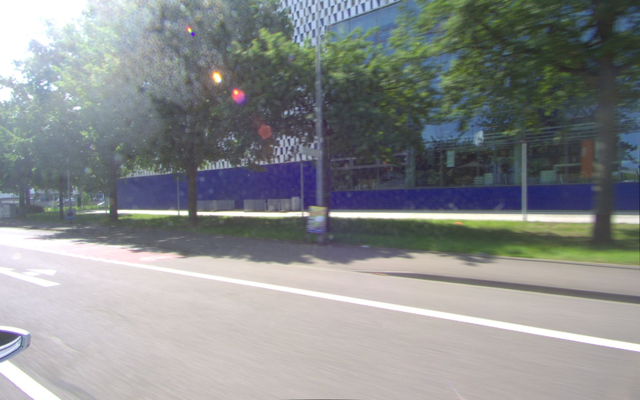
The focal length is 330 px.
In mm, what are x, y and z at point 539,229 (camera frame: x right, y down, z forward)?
(9788, 1013, 14604)

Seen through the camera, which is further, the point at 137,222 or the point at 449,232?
the point at 137,222

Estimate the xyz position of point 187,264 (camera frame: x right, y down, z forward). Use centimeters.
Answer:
(-355, 149, 875)

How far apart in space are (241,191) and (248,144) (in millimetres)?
23724

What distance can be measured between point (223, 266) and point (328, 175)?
316 inches

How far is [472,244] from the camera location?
10.4 meters

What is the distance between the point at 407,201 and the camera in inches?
1084

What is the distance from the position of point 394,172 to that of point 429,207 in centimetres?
1794

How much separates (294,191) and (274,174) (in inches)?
127

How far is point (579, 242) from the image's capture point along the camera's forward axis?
10.7m

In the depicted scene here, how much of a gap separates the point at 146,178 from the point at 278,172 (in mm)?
25412

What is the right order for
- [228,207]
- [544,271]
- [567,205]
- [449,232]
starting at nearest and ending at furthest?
[544,271] < [449,232] < [567,205] < [228,207]

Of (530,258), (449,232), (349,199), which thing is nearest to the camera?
(530,258)

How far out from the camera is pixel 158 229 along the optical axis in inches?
785

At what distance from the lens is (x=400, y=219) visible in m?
19.5

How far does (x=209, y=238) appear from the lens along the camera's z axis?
14231 millimetres

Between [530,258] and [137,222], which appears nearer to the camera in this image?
[530,258]

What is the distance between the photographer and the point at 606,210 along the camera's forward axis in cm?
994

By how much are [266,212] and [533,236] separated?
23115mm

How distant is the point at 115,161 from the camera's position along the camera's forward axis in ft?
85.9

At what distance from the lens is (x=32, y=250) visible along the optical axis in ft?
37.9

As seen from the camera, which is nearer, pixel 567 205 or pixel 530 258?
pixel 530 258

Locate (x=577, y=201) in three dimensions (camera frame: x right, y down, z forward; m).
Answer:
(16.81, -0.32, 21.43)
